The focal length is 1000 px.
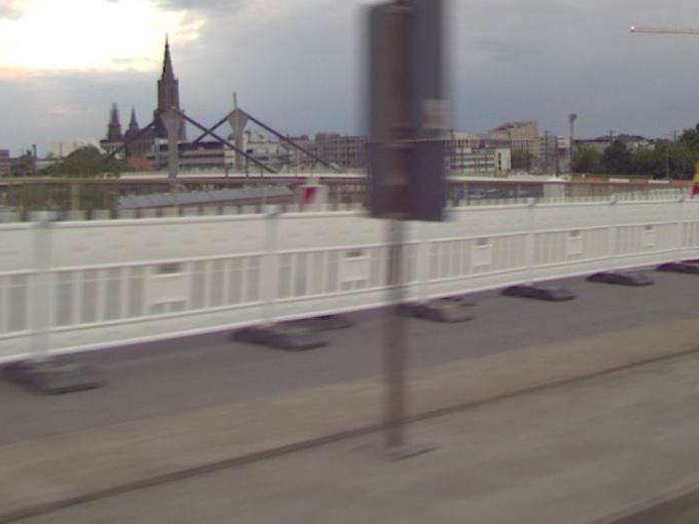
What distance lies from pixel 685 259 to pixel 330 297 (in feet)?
25.8

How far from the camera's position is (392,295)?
386 inches

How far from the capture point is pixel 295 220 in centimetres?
1618

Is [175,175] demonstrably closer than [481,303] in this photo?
No

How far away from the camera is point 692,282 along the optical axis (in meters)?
13.2

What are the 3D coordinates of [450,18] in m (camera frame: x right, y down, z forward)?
(0.41, -0.96, 4.06)

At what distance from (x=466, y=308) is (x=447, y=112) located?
19.4ft

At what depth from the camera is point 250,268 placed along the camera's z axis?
8.33 metres

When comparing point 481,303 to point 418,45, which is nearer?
point 418,45

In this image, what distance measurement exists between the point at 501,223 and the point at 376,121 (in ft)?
23.1

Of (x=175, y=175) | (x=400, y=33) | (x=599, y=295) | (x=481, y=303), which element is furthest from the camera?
(x=175, y=175)

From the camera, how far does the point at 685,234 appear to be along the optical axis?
1514cm

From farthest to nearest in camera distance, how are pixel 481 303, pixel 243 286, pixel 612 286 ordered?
pixel 612 286, pixel 481 303, pixel 243 286

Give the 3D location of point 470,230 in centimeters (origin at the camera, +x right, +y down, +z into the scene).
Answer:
(129, -33, 1075)

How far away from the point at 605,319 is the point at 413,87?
6128 millimetres

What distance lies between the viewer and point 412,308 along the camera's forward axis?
10.1 metres

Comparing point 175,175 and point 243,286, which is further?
point 175,175

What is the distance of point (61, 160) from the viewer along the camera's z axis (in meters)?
63.0

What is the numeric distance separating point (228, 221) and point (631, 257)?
24.8ft

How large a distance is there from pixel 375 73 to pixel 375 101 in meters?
0.12

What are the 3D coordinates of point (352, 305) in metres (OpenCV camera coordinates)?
(0.02, 0.37, 9.34)

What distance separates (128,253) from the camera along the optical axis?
292 inches

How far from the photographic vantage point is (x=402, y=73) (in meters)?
4.26
